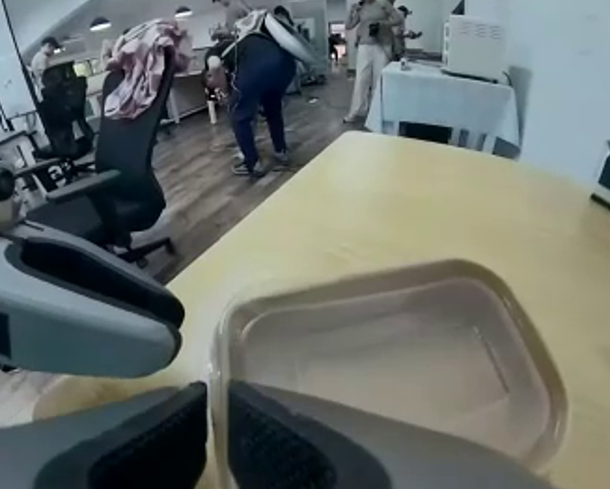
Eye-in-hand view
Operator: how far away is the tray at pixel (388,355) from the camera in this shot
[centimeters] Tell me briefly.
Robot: The depth of the tray at pixel (388,355) is 17.4 cm.
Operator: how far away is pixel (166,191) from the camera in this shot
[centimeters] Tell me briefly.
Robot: The depth of pixel (166,191) is 196.6 cm.
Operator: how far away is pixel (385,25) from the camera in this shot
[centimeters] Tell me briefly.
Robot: The depth of pixel (385,25) is 265.8 cm.
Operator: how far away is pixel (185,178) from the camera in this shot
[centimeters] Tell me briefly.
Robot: The depth of pixel (185,178) is 214.2 cm.
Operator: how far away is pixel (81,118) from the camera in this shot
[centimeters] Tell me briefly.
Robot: The depth of pixel (81,118) is 185.6 cm.
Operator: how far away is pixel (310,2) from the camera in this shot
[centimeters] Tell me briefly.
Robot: The depth of pixel (310,2) is 442.7 cm.
